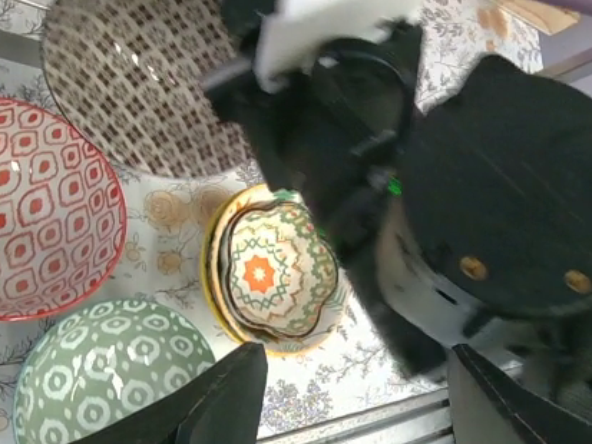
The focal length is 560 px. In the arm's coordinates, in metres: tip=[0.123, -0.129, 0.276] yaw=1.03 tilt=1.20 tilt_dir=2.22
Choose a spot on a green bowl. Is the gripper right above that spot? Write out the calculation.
Green bowl: pixel (118, 355)
Where the gripper would land: (64, 372)
Offset right in the image ~ 0.031 m
Offset up in the image ~ 0.011 m
Image right, in the arm's axes = (cos(yaw), sin(yaw)) = (cos(1.03), sin(1.03)) = (0.515, 0.857)
Image up, in the arm's axes = (-sin(yaw), cos(yaw)) = (-0.857, 0.515)
Move = offset right * image right + offset up * image up = 0.031 * (0.515, 0.857) + 0.011 * (-0.857, 0.515) = (0.007, 0.032) m
Target = tip + move = (0.123, -0.129) + (0.007, 0.032) = (0.130, -0.097) m
Distance to move = sqrt(0.007**2 + 0.032**2) = 0.033 m
Lined up (within 0.02 m)? 0.033 >= 0.02, so no
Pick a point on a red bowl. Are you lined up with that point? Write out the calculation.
Red bowl: pixel (16, 209)
Where the gripper would land: (64, 372)
Offset right in the image ~ -0.033 m
Offset up in the image ~ 0.094 m
Image right, in the arm's axes = (cos(yaw), sin(yaw)) = (cos(1.03), sin(1.03)) = (0.515, 0.857)
Image up, in the arm's axes = (-sin(yaw), cos(yaw)) = (-0.857, 0.515)
Move = offset right * image right + offset up * image up = -0.033 * (0.515, 0.857) + 0.094 * (-0.857, 0.515) = (-0.098, 0.020) m
Target = tip + move = (0.123, -0.129) + (-0.098, 0.020) = (0.025, -0.109) m
Distance to move = sqrt((-0.098)**2 + 0.020**2) = 0.100 m
Lined up (within 0.02 m)? 0.100 >= 0.02, so no
